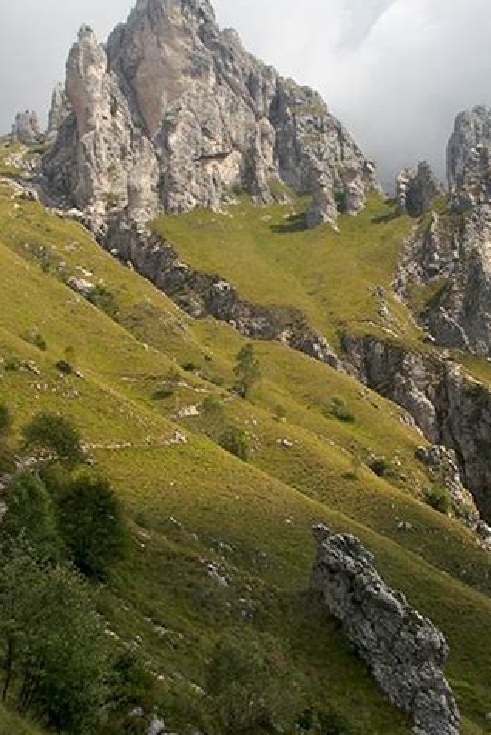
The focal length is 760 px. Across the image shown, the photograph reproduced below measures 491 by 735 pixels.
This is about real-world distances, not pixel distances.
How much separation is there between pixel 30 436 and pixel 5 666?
1833 inches

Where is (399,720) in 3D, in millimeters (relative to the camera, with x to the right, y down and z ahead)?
(11160, 25705, 53820)

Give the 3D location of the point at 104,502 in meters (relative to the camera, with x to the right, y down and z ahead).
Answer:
(-10.39, 10.05, 56.38)

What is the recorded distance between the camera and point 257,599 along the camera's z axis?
64.4 metres

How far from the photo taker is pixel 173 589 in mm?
58893

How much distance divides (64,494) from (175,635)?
14.6 meters

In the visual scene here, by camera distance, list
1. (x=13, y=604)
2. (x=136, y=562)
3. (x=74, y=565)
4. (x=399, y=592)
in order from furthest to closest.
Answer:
(x=399, y=592) → (x=136, y=562) → (x=74, y=565) → (x=13, y=604)

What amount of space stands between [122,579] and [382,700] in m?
21.5

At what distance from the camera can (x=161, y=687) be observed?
124 ft

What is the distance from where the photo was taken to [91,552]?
173ft

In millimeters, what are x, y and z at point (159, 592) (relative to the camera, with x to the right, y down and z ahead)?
(-6417, 16966, 56979)

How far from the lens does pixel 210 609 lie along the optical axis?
58027 millimetres

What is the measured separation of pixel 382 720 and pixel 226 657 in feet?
68.0

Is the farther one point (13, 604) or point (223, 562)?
point (223, 562)

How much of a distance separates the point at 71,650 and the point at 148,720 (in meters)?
7.89

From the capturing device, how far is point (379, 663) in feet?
192

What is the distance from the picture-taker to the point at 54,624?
95.4 ft

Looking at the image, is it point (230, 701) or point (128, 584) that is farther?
point (128, 584)

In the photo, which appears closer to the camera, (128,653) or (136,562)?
(128,653)

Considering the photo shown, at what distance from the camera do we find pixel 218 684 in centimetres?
3902

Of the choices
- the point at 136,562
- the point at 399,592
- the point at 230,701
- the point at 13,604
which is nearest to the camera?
the point at 13,604

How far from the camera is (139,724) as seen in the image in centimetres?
3436

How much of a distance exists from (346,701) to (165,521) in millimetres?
28046
